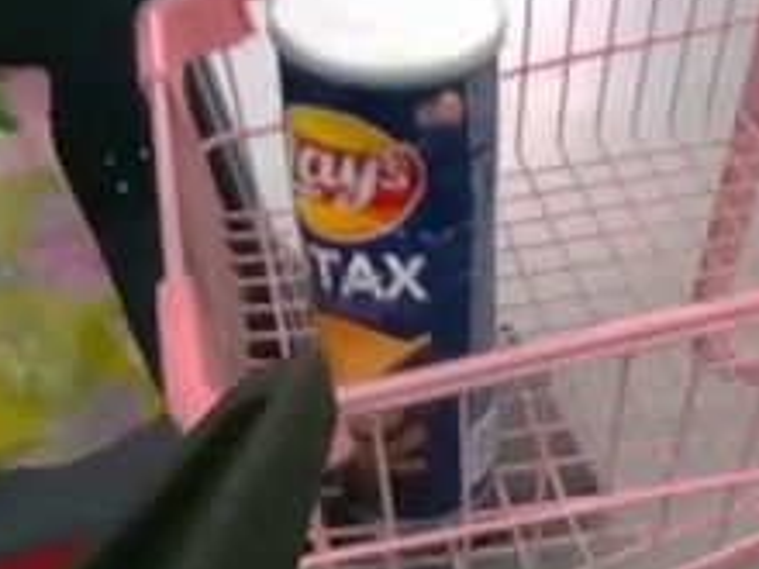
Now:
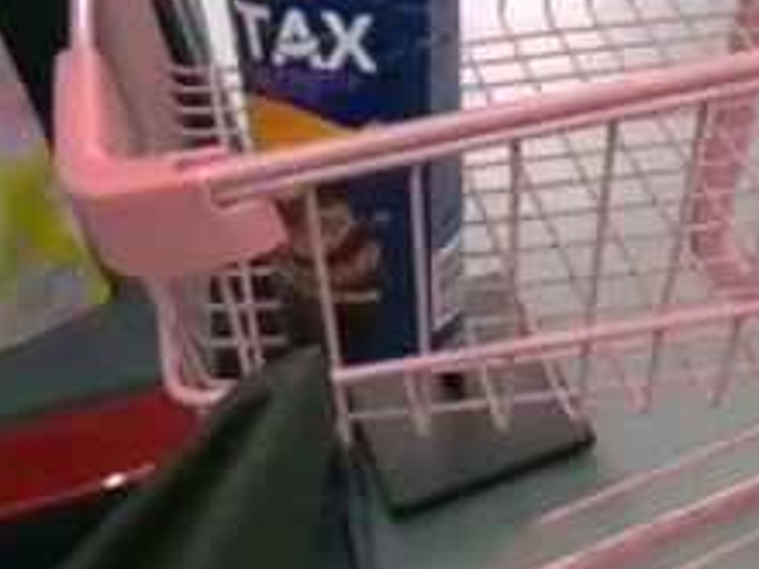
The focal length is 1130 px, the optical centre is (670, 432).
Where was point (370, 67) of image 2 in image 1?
[422, 295]
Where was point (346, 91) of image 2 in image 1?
[401, 313]
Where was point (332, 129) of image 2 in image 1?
[389, 344]
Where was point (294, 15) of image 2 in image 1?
[360, 258]
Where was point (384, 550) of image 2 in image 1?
out of view
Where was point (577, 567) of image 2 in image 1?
out of view
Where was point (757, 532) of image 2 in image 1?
out of view
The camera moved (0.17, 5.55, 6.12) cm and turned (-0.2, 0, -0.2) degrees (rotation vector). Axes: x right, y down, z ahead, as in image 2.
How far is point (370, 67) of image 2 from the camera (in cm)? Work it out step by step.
Match in image 1: (422, 295)
Lens distortion: small
Corrected for the turn = (422, 295) rotated by (0.2, 0, 0.2) degrees = (422, 290)
Parallax in y = 290 - 67 = 223 px
Pixels from centre = 290 - 432 = -142 px
Depth = (focal length * move down - pixels from centre * move ahead) / parallax = (1130 * 5.55 - (-142) * 6.12) / 223 = (6271.5 - (-869.04)) / 223 = 7140.54 / 223 = 32.0 cm
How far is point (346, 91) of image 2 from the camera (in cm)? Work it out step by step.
Match in image 1: (401, 313)
Lens distortion: small
Corrected for the turn = (401, 313) rotated by (0.2, 0, 0.2) degrees = (401, 308)
Parallax in y = 308 - 91 = 217 px
Pixels from centre = 308 - 432 = -124 px
Depth = (focal length * move down - pixels from centre * move ahead) / parallax = (1130 * 5.55 - (-124) * 6.12) / 217 = (6271.5 - (-758.88)) / 217 = 7030.38 / 217 = 32.4 cm
